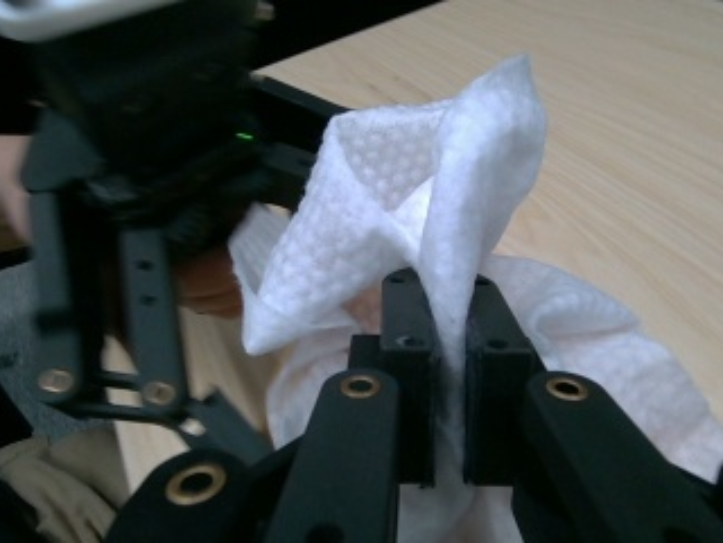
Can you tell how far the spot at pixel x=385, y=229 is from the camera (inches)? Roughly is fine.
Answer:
4 in.
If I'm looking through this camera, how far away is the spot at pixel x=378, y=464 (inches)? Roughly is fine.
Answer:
2 in.
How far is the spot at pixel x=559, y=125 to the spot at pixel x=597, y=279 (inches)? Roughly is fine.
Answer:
6 in.
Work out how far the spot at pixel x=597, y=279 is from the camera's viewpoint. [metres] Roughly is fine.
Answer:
0.25 m.
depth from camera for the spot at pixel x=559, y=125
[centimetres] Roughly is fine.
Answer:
35 cm.
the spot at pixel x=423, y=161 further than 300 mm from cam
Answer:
No.
